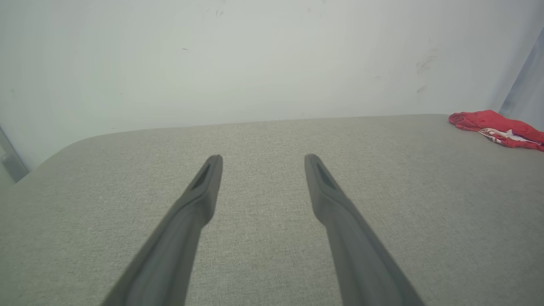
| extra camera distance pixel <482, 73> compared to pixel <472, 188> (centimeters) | 56.3 |
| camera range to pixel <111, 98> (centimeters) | 61.5 |
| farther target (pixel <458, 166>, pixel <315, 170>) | pixel <458, 166> |
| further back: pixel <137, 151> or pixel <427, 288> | pixel <137, 151> |
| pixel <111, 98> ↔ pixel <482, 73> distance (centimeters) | 143.0 |
